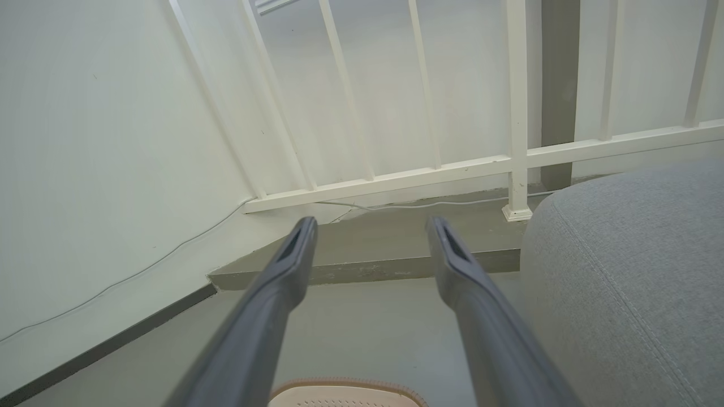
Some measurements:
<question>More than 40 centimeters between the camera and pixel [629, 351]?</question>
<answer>No.</answer>
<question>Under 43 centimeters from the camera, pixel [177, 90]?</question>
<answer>No.</answer>
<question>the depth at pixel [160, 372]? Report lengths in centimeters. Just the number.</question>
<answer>71.9</answer>
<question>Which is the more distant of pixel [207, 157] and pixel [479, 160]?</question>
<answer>pixel [207, 157]</answer>
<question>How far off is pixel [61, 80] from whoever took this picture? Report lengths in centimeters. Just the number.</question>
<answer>63.2</answer>
